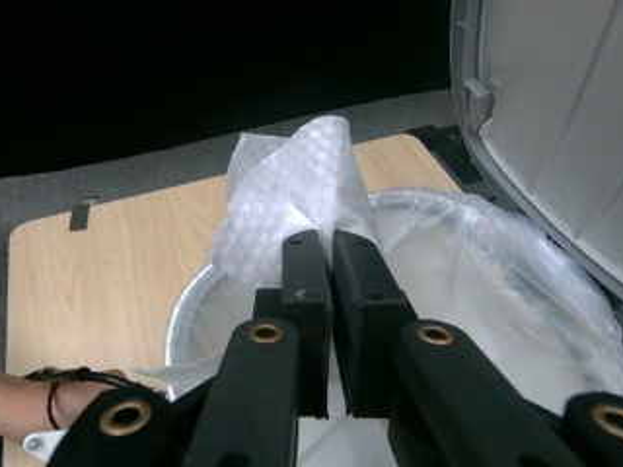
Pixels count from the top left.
Depth estimate for the bag at (298, 179), please. Answer: That's 0.136 m.
How far does the point at (263, 429) lie from the point of view of this shot? Answer: Estimated at 0.050 m.
Which is closer to the camera if you compare the point at (361, 312) and the point at (143, 178)? Answer: That's the point at (361, 312).
Checking: how far is the point at (275, 172) from my camera right now? Answer: The point at (275, 172) sits about 0.145 m away.
Taking the point at (516, 179) as the closer one, how much farther is the point at (143, 172)? Answer: Depth difference is 1.101 m.
Estimate the distance from the camera to the point at (411, 43). Answer: Its depth is about 1.404 m.
